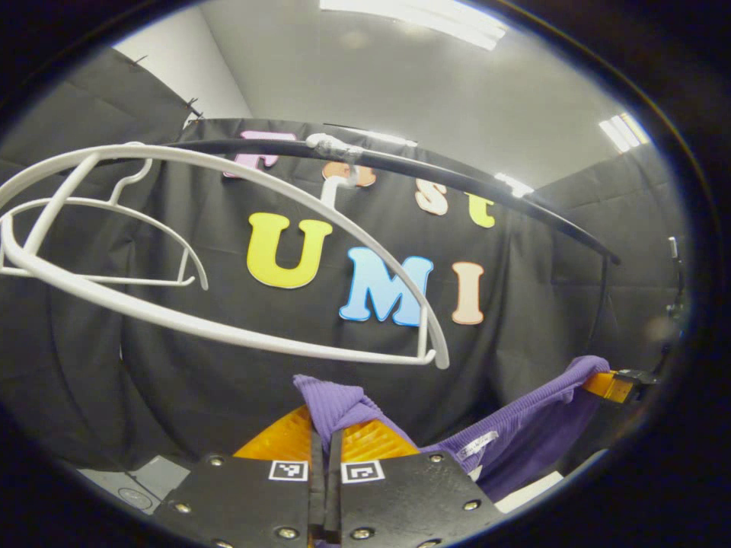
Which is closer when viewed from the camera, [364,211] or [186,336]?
[186,336]

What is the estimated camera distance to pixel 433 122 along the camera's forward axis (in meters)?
2.231

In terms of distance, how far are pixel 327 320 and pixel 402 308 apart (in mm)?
294

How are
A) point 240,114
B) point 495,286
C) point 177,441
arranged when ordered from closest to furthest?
point 177,441 < point 495,286 < point 240,114

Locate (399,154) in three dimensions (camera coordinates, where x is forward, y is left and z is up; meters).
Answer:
(1.124, -0.204, 0.699)

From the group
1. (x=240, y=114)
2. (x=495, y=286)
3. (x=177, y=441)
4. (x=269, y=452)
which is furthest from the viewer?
(x=240, y=114)

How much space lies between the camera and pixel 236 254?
2.665 ft

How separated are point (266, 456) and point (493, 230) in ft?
4.532

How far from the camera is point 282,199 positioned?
3.023ft

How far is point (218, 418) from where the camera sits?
628 mm

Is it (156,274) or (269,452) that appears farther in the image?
(156,274)

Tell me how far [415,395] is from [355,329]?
0.424 meters

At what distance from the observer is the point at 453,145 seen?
2.590 m

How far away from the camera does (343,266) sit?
0.927 metres

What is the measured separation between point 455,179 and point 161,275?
3.140 ft

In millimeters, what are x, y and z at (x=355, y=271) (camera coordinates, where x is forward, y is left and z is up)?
(929, 39, 12)

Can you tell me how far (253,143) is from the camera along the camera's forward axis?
0.181 meters

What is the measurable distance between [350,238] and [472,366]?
0.855 m

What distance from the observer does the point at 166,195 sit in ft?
2.312

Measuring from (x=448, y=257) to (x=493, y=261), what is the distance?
0.938 feet

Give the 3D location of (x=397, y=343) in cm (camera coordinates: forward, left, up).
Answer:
(90.5, -13.3, -30.3)

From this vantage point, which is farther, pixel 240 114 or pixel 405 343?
pixel 240 114

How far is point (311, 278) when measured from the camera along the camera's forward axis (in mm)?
886
